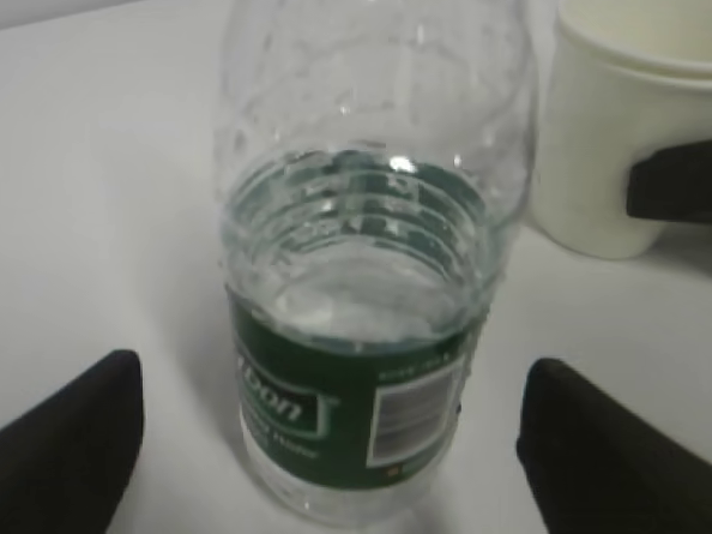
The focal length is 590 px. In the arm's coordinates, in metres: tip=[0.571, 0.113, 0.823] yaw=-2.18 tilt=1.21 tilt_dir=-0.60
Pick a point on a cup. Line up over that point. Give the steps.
Cup: at (616, 115)
Where the gripper would land: (339, 381)
Offset right in the picture ~ 0.091 m
Offset up in the picture ~ 0.100 m
Picture right, in the arm's axes = (cos(yaw), sin(yaw)) = (cos(-2.18), sin(-2.18)) = (-0.572, -0.820)
Picture up, in the arm's axes = (-sin(yaw), cos(yaw)) = (0.820, -0.572)
Move = offset right * picture right + offset up * picture up = 0.091 * (-0.572, -0.820) + 0.100 * (0.820, -0.572) = (0.030, -0.132) m
Target = tip + move = (0.571, 0.113) + (0.030, -0.132) = (0.601, -0.019) m
Distance to move = sqrt(0.030**2 + (-0.132)**2) = 0.135 m
Lined up before moving (within 0.02 m)? 0.135 >= 0.02, so no
